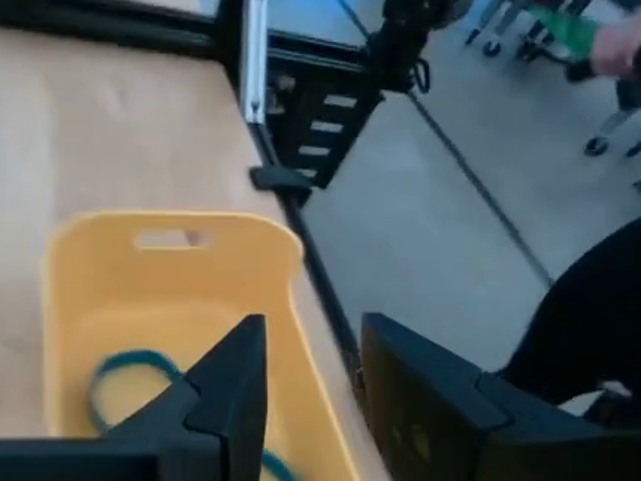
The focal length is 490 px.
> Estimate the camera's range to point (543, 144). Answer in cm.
306.5 cm.
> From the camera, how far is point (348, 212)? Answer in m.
1.845 m.
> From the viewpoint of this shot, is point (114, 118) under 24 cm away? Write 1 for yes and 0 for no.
0
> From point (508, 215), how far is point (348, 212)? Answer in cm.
88.3 cm.
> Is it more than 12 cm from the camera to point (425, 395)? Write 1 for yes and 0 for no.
0
